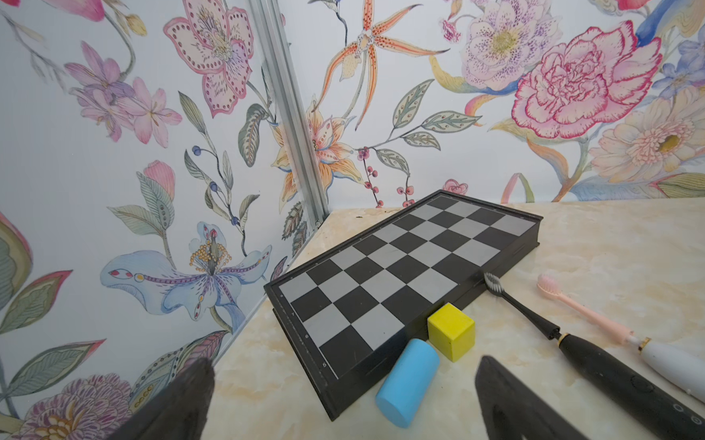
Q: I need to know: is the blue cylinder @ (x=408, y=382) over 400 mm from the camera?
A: No
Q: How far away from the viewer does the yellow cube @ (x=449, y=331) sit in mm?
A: 232 mm
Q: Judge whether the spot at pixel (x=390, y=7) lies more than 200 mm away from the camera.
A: Yes
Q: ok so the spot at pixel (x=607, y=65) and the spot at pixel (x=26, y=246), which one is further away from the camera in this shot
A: The spot at pixel (x=607, y=65)
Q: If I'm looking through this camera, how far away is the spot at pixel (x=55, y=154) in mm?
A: 231 mm
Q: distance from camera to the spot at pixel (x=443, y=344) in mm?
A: 239 mm
